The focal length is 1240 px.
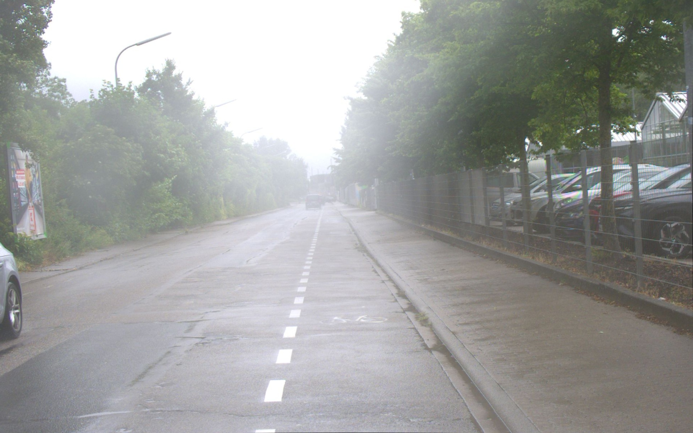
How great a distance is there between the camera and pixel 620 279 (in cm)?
1478

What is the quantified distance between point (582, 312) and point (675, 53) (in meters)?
4.80

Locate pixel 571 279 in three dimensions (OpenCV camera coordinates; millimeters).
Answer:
(2957, 871, 16105)

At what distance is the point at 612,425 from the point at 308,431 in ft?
6.09

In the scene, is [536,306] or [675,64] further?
[675,64]

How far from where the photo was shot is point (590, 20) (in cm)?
1583

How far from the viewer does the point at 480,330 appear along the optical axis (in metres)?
12.4

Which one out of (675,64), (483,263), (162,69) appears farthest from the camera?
(162,69)

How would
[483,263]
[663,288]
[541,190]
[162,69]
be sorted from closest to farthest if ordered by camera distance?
[663,288] → [541,190] → [483,263] → [162,69]

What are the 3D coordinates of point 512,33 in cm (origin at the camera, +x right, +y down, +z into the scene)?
(243, -256, 1789)

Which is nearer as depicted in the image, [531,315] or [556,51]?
[531,315]

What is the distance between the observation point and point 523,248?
2232 centimetres

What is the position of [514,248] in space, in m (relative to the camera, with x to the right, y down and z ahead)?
(3.18, 0.67, 23.10)

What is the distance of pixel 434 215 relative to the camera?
143 feet

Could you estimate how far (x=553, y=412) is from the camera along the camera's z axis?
790cm

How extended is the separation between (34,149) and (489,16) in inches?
837

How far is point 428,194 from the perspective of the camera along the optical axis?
44.6 m

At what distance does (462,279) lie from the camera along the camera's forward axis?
18.8m

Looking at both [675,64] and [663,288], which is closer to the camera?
[663,288]

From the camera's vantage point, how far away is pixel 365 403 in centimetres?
867

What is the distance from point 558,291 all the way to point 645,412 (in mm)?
8000

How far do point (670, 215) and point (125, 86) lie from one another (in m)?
45.6

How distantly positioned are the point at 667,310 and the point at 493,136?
1815cm
